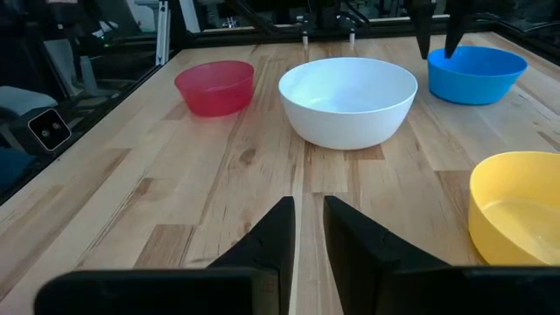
If this photo were rotated 180 degrees, would the blue bowl at pixel (471, 78) end up right of centre?
[A] yes
[B] no
[B]

If I flick the yellow bowl at pixel (514, 210) sideways toward whichever left-or-right border of the image is closest, does it go right or left?
[A] right
[B] left
[A]

Suppose a toy car drives from the blue bowl at pixel (471, 78) straight to the photo's left side. Does it have to cross the middle of the photo?
[A] yes
[B] no
[A]

